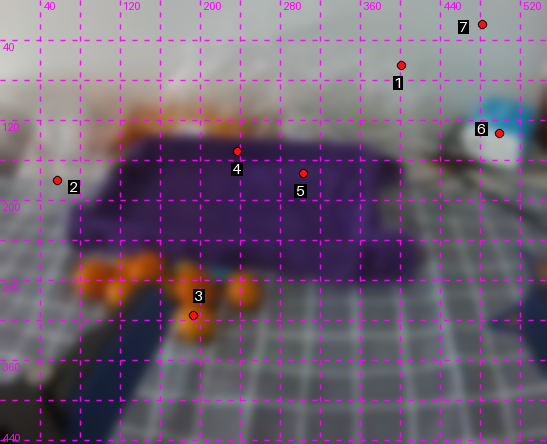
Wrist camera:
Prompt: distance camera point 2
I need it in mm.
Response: 570

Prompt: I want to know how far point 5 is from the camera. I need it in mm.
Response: 556

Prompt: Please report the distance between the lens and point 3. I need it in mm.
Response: 365

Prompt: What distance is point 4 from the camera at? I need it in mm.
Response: 582

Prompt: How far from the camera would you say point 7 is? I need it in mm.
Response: 565

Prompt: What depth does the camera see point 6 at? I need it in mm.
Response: 514

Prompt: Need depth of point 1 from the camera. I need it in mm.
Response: 525

